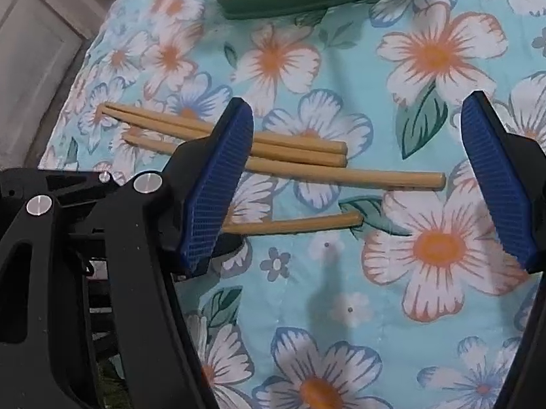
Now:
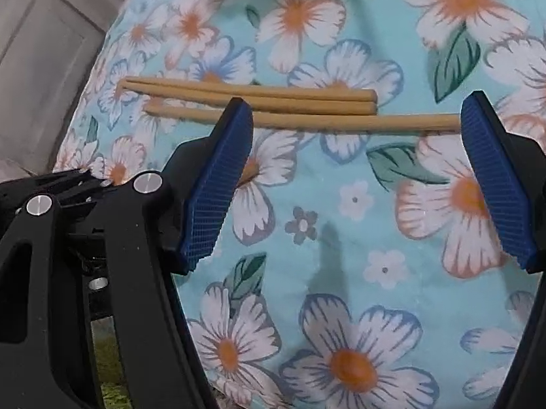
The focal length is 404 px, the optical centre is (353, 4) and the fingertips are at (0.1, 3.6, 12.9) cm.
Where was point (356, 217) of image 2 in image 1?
[325, 261]
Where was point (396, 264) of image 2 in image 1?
[360, 306]
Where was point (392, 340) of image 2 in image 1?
[355, 372]
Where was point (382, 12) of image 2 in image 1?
[356, 64]
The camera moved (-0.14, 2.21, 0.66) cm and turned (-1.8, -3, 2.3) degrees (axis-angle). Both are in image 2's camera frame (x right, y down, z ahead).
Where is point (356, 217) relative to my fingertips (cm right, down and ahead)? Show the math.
Same point in image 1: (325, 261)
Lens distortion: too large to triangulate
Depth ~ 15.3 cm
Right of the camera ~ 0.1 cm
Down from the camera ~ 9.0 cm
From the fingertips = (right, down, depth) - fingertips = (0.1, 9.0, 15.3) - (0.1, 3.6, 12.9) = (0.0, 5.4, 2.4) cm
Is that point where the fingertips would close? no
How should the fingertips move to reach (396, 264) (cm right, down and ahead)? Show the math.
Same point in image 1: (360, 306)
Lens distortion: too large to triangulate
Depth ~ 13.2 cm
Right of the camera ~ 1.7 cm
Down from the camera ~ 10.1 cm
From the fingertips = (right, down, depth) - fingertips = (1.7, 10.1, 13.2) - (0.1, 3.6, 12.9) = (1.6, 6.5, 0.3) cm
Is that point where the fingertips would close? no
